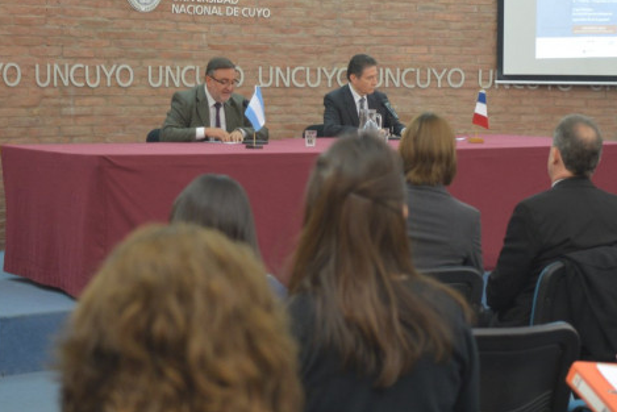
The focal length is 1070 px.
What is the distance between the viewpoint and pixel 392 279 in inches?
78.2

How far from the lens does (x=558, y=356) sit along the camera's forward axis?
2954 millimetres

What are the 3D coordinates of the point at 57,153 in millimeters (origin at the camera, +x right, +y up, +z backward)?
(-1324, 279, -5697)

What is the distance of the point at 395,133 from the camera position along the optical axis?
7600mm

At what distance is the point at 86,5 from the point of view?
781 centimetres

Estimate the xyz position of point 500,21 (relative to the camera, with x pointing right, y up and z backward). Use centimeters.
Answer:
(168, 161, -928)

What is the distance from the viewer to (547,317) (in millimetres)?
3590

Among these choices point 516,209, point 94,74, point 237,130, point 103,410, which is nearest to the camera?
point 103,410

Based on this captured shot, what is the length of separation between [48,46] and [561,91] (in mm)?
4475

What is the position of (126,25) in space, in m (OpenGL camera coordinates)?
(-1.36, 1.35, -8.02)

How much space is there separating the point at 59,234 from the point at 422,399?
4100mm

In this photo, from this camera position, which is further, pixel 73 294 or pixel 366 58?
pixel 366 58

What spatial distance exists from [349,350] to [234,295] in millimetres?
806

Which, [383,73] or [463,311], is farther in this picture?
[383,73]

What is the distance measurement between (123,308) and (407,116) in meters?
8.20

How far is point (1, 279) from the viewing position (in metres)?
6.41

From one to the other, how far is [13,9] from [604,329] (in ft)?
17.1

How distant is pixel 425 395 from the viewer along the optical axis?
199 cm

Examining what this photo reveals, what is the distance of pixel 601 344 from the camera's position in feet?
11.9

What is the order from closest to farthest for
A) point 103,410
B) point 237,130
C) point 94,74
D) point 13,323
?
1. point 103,410
2. point 13,323
3. point 237,130
4. point 94,74

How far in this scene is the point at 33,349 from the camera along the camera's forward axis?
5544 millimetres

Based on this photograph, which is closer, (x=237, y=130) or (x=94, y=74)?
(x=237, y=130)

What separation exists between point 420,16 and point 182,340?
8.36 metres
